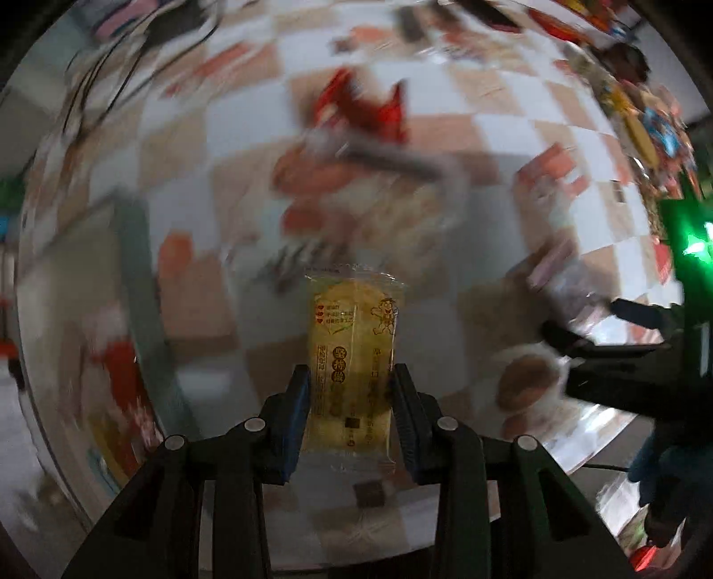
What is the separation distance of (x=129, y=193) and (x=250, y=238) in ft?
0.420

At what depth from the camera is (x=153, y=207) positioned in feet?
0.519

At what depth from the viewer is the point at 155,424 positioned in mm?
133

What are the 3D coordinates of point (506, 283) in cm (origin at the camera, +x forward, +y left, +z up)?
(16.8, -10.8, 1.4)

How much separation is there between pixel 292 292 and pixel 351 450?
0.315 feet

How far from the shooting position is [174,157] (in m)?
0.158

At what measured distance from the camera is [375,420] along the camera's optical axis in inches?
4.47

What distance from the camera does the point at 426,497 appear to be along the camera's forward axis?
0.549 feet

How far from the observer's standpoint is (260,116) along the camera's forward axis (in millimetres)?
160

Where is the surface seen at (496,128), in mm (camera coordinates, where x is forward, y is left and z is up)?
(166, -118, 142)

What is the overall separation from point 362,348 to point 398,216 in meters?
0.092

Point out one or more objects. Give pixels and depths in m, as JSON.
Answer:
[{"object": "table", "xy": [250, 116], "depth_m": 0.159}, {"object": "red wrapper", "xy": [366, 111], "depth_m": 0.162}, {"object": "yellow cracker packet", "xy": [351, 356], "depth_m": 0.115}]

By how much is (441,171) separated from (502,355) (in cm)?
13.4

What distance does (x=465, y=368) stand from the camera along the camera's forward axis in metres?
0.167

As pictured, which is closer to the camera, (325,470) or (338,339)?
(338,339)

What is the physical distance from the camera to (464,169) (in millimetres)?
166

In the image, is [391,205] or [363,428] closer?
[363,428]
